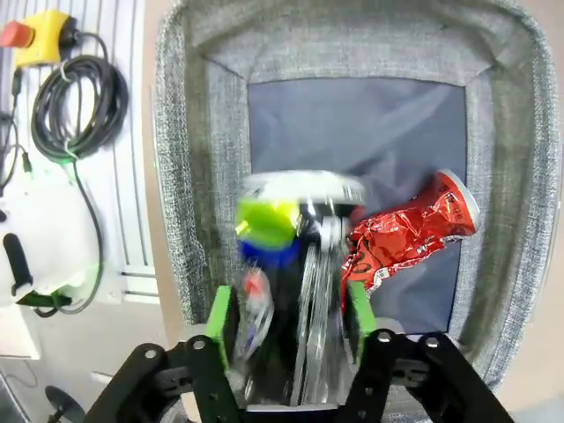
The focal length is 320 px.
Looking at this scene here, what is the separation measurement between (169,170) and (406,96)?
166mm

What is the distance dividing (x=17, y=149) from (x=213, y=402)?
19.79 inches

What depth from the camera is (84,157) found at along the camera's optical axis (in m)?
0.35

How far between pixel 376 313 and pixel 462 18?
226 millimetres

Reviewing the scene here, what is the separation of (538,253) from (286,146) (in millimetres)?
185

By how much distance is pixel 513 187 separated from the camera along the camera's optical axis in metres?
0.18

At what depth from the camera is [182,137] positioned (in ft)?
0.52

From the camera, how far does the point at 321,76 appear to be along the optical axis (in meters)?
0.21

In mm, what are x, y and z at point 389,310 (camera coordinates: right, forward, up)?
(88, 244, -76)

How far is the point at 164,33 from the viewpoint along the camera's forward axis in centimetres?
13.5

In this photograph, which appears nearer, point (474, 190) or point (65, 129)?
point (474, 190)

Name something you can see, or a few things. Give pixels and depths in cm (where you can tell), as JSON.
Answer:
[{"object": "red can", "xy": [415, 233], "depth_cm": 18.5}, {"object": "blurred dark can", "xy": [282, 265]}]

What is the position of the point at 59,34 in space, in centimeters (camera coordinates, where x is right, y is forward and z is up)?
(-30.5, 30.8, 25.0)

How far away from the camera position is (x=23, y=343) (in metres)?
0.48

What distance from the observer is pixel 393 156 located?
0.22 meters

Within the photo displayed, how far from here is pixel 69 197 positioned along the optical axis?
1.192 ft

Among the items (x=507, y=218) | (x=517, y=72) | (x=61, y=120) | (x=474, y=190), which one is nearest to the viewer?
(x=517, y=72)

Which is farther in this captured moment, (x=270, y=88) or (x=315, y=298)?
(x=270, y=88)
